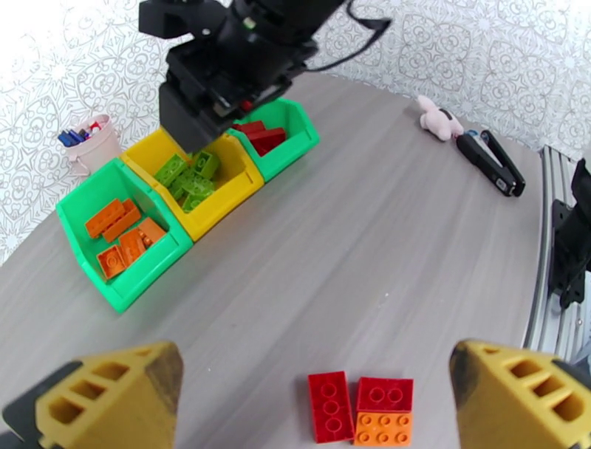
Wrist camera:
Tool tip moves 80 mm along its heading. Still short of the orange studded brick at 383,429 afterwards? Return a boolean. False
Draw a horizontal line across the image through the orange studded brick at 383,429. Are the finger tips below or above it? Above
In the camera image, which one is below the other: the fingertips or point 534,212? The fingertips
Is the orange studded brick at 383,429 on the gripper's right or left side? right
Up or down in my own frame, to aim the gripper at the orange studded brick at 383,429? Down
